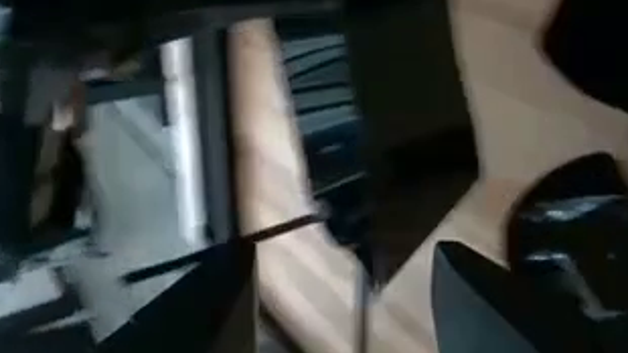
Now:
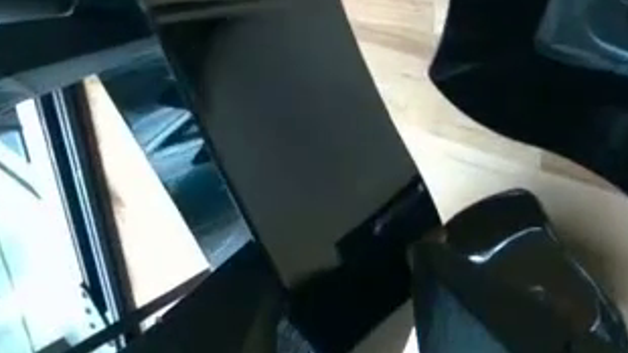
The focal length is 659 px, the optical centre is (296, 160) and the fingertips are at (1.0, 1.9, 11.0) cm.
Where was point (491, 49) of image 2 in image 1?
[596, 27]
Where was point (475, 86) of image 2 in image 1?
[580, 58]
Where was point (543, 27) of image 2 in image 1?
out of view
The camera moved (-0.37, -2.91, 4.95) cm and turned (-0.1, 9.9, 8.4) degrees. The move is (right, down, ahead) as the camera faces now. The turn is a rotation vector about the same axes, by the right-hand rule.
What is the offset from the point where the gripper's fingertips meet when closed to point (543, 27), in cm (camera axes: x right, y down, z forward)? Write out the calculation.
In image 1: out of view, so can't triangulate
Depth by eye ≈ 21.5 cm
Right of the camera = (x - centre x) * depth / focal length = (543 - 296) * 21.5 / 659 = 8.1 cm
Down from the camera = (y - centre y) * depth / focal length = (27 - 160) * 21.5 / 659 = -4.3 cm
Offset = (right, down, depth) - fingertips = (8.1, -4.3, 21.5) - (1.0, 1.9, 11.0) = (7.1, -6.2, 10.5) cm
Is that point where the fingertips would close? no
